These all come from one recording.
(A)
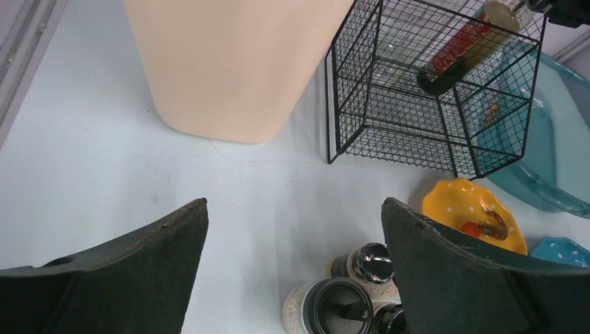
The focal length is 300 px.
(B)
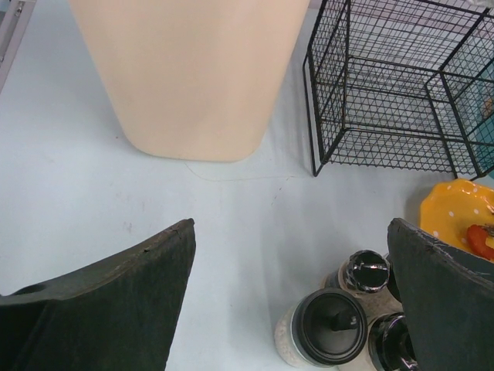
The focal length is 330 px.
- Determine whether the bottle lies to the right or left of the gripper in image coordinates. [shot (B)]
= right
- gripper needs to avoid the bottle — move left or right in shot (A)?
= left
